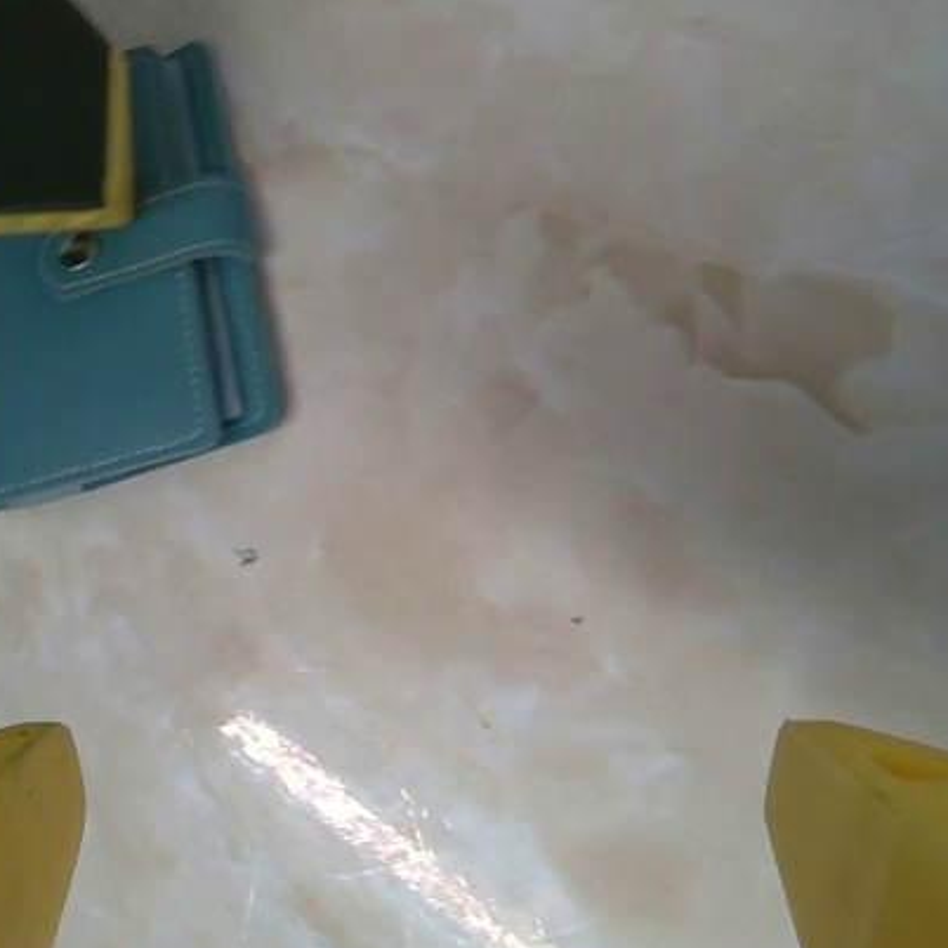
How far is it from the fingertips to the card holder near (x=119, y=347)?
15.3 cm.

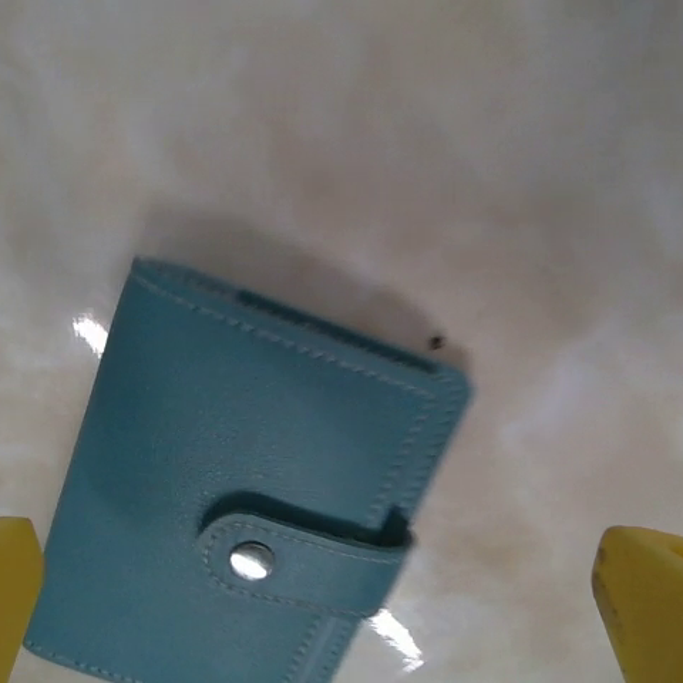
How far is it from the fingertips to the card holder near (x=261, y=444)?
3.3 cm.

